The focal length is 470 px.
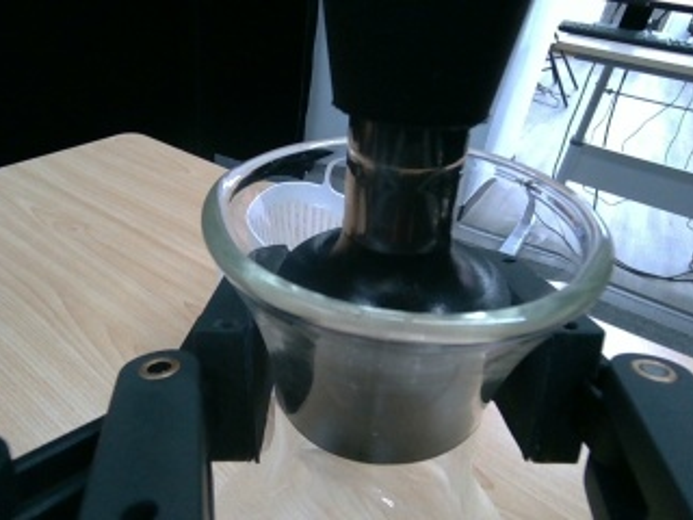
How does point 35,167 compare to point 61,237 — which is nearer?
point 61,237

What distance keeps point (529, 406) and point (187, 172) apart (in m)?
0.548

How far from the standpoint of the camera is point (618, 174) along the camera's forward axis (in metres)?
1.636

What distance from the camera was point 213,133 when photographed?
1642mm

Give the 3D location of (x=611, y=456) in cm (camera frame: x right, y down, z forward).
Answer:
(3.8, 2.8, 6.8)

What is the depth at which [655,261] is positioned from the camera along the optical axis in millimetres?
1842

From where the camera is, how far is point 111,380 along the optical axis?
305 millimetres

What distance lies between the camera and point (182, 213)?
0.484 meters

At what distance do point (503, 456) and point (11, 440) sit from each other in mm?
293

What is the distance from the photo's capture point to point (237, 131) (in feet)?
5.329

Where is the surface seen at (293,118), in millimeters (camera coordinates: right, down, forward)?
(-176, -471, 1556)

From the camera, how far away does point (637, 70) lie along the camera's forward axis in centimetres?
119.2

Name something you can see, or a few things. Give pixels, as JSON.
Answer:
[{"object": "basket", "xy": [295, 217]}, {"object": "glass vessel", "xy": [397, 358]}]

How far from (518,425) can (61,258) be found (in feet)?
1.382

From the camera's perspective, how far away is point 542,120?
10.833ft

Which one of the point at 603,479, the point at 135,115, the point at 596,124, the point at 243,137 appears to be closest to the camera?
the point at 603,479

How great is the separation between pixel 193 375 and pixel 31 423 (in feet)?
0.907

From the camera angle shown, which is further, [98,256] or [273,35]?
[273,35]
